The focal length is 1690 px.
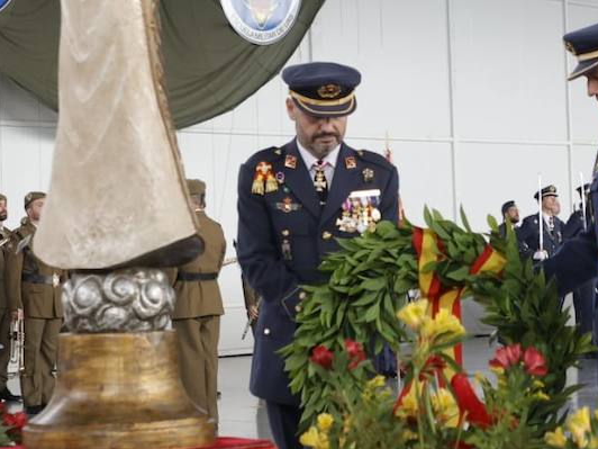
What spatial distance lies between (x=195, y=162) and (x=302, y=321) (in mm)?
13216

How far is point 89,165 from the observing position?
375 cm

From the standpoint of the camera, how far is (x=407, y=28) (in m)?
20.0

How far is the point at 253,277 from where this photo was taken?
5.27 meters

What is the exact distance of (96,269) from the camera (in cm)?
374

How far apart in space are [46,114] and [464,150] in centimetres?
581

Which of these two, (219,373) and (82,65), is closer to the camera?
(82,65)

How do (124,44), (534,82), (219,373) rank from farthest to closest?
(534,82), (219,373), (124,44)

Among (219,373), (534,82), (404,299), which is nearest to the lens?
(404,299)

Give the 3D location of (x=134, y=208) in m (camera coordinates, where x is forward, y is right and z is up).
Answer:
(3.71, -0.35, 0.04)

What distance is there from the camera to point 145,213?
12.2 ft

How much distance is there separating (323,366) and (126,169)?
2.16 ft

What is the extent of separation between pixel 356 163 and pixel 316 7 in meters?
13.3

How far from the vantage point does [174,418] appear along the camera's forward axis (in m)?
3.76

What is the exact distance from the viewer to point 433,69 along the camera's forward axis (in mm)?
20316

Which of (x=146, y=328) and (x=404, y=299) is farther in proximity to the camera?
(x=404, y=299)

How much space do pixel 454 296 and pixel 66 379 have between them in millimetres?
1115

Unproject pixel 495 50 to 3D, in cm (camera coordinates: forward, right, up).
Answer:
(2108, 245, 218)

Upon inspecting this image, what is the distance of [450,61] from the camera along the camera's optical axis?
20.5m

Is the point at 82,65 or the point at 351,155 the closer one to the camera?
the point at 82,65

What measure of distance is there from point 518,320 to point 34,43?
40.8 ft

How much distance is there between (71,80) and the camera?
380 cm

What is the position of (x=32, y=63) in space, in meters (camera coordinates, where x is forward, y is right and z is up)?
(16.26, -2.51, 1.52)
